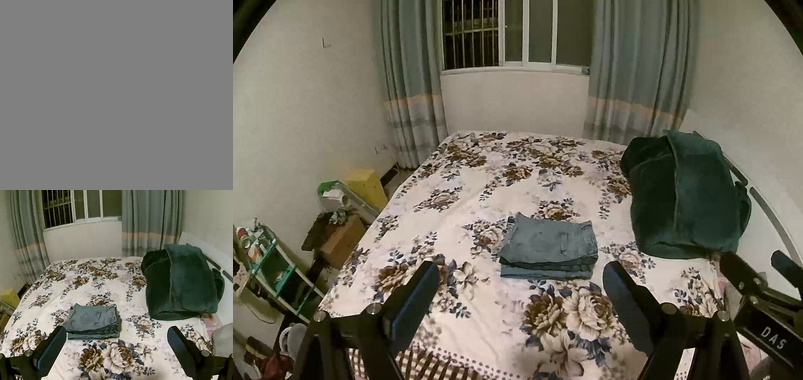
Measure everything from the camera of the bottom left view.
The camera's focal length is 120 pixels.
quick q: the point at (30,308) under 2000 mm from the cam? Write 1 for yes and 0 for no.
1
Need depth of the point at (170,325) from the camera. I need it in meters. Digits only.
0.752
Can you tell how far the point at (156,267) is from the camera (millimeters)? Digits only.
974
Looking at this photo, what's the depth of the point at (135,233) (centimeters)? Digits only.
161.7
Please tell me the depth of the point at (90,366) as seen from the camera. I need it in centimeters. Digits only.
53.4
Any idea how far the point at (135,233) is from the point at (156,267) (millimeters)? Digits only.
867
